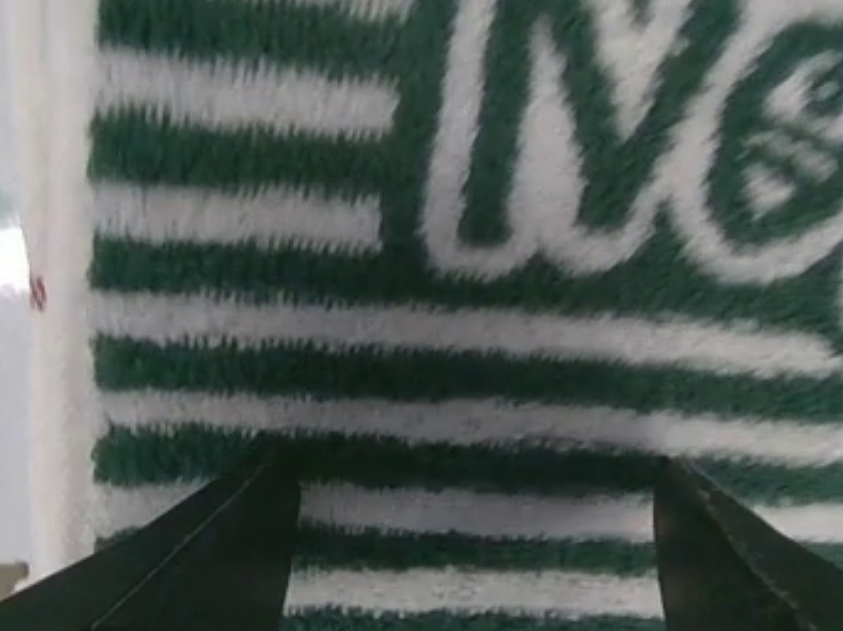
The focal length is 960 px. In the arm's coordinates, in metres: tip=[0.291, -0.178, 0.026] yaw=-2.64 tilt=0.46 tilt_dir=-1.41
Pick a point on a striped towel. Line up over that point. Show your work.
Striped towel: at (780, 99)
Spot straight below the gripper: (465, 452)
Offset right in the image ≈ 0.045 m
Offset up in the image ≈ 0.055 m
Image right, in the arm's axes = (cos(yaw), sin(yaw)) = (cos(-2.64), sin(-2.64)) = (-0.877, -0.481)
Image up, in the arm's axes = (-sin(yaw), cos(yaw)) = (0.481, -0.877)
Move = offset right · image right + offset up · image up = 0.045 · (-0.877, -0.481) + 0.055 · (0.481, -0.877) = (-0.013, -0.070) m
New position = tip + move = (0.291, -0.178) + (-0.013, -0.070) = (0.278, -0.248) m
Distance to move = √((-0.013)² + (-0.070)²) = 0.071 m
Lined up before moving (within 0.02 m)? 0.071 ≥ 0.02, so no
